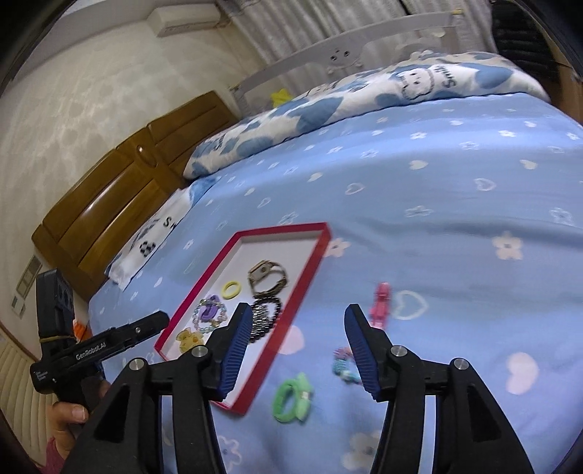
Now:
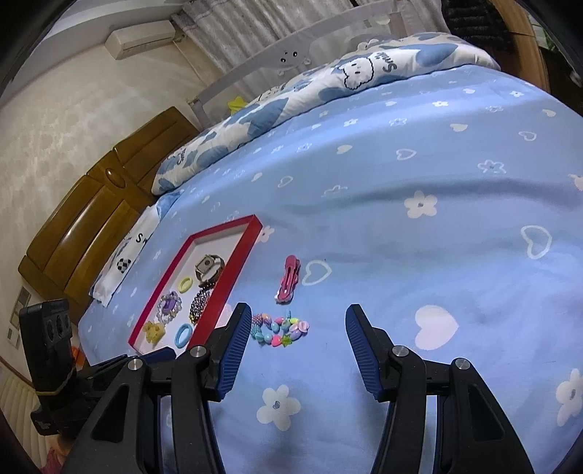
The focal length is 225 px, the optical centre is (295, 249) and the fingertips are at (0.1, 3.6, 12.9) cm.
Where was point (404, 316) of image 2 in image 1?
[499, 362]
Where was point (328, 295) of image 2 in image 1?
[425, 334]
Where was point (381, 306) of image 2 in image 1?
[479, 350]
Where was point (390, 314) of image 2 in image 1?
[487, 359]
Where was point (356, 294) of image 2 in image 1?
[456, 336]
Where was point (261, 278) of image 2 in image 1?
[338, 301]
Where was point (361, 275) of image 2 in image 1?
[459, 315]
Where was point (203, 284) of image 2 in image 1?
[259, 295]
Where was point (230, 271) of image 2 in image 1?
[300, 287]
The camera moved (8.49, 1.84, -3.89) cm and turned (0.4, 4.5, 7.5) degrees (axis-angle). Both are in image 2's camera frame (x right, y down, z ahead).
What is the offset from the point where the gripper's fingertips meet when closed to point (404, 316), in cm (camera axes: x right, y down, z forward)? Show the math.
Same point in image 1: (499, 362)
Lens distortion: too large to triangulate
Depth: about 16.4 cm
Right of the camera: about 9.0 cm
Down from the camera: about 5.5 cm
Offset = (right, down, depth) - fingertips = (9.0, 5.5, 16.4) - (0.1, 3.6, 12.9) = (8.9, 1.9, 3.5) cm
Would the fingertips close on that exact spot? no
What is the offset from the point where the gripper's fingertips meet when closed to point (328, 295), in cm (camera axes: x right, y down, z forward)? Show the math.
Same point in image 1: (425, 334)
Lens distortion: too large to triangulate
Depth: about 22.3 cm
Right of the camera = (x - centre x) * depth / focal length = (328 - 295) * 22.3 / 225 = 3.3 cm
Down from the camera = (y - centre y) * depth / focal length = (295 - 249) * 22.3 / 225 = 4.6 cm
Offset = (right, down, depth) - fingertips = (3.3, 4.6, 22.3) - (0.1, 3.6, 12.9) = (3.2, 1.0, 9.4) cm
Would the fingertips close on that exact spot? no
